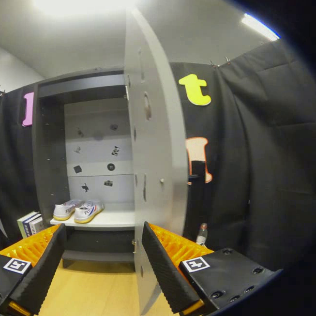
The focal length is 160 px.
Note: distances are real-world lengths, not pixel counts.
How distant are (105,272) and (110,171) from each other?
0.558 metres

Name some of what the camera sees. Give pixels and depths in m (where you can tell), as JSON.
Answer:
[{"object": "books", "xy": [30, 223], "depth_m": 0.461}, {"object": "shoe cabinet", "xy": [83, 176], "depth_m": 0.713}, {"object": "door", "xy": [156, 167]}, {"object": "small bottle", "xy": [202, 234], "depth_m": 0.659}]

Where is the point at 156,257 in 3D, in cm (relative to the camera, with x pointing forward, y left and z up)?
(10.2, -0.6, -8.8)

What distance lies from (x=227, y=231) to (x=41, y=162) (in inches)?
45.29

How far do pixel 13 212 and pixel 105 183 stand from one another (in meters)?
0.731

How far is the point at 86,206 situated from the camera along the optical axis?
1.878ft

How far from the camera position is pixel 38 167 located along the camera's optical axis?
0.423 metres

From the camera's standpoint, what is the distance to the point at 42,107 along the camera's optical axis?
18.27 inches

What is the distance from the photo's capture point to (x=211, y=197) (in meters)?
0.943

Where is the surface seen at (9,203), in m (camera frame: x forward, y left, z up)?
(0.665, 0.950, -0.362)

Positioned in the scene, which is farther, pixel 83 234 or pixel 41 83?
pixel 83 234

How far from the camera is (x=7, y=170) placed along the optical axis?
67.4 centimetres

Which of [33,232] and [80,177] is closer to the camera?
[33,232]

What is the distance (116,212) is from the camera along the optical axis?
0.601 m

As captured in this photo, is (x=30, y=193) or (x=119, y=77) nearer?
(x=119, y=77)

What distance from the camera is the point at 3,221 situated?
61.8cm

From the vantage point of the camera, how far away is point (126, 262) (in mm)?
476

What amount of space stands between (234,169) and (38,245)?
3.365 feet
